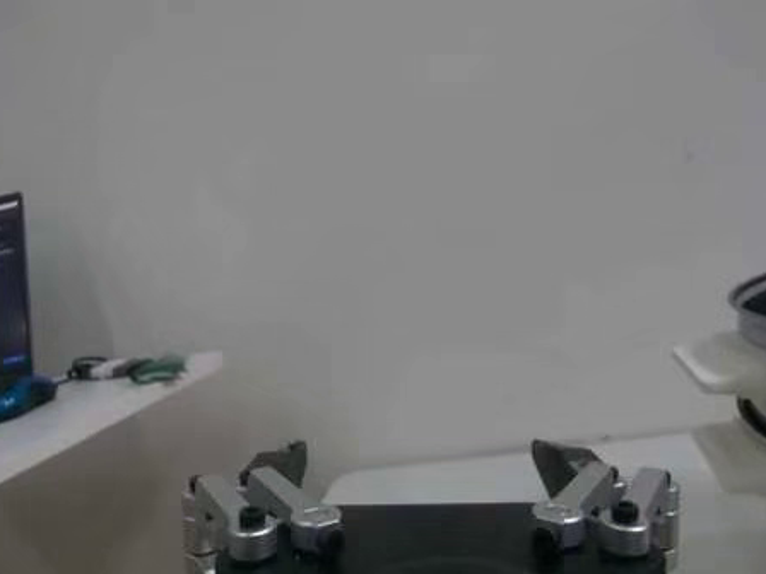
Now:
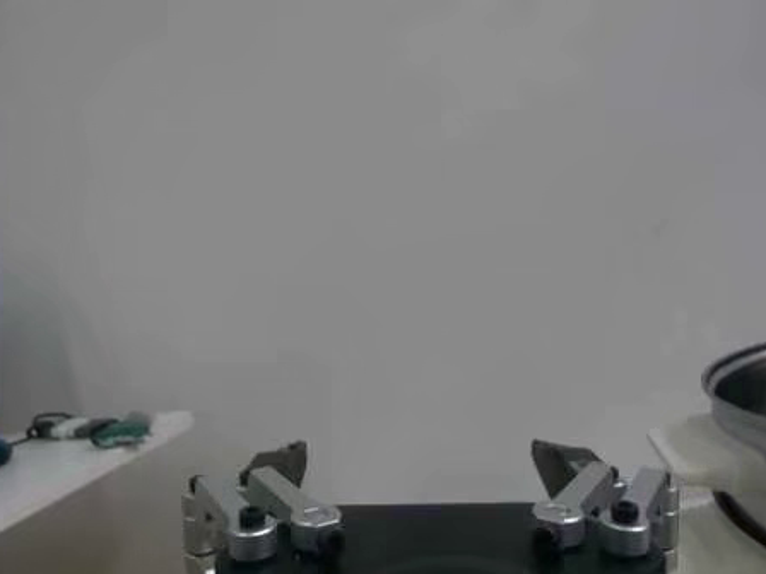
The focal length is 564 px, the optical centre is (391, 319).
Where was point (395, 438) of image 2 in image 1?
[421, 375]
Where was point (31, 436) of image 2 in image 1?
[72, 377]
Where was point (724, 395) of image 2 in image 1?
[751, 308]
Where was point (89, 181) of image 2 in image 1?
[112, 129]
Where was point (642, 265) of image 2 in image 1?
[668, 196]
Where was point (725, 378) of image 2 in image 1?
[753, 298]
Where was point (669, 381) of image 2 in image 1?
[695, 314]
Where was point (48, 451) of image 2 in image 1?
[90, 389]
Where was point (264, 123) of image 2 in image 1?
[282, 63]
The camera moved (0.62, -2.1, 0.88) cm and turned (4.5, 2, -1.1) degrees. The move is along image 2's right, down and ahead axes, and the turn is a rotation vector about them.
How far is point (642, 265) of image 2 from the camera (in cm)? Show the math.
Same point in image 1: (668, 196)
Lens distortion: small
With the camera's turn undone = (668, 196) rotated by (-4.5, -2, 1.1) degrees = (642, 248)
Shift in y = 248 - 265 = -17 px
Pixels from centre = 248 - 319 = -71 px
Depth = (focal length * move down - pixels from centre * move ahead) / shift = (564 * (-2.1) - (-71) * 0.88) / (-17) = (-1184.4 - (-62.48)) / (-17) = -1121.92 / (-17) = 66.0 cm
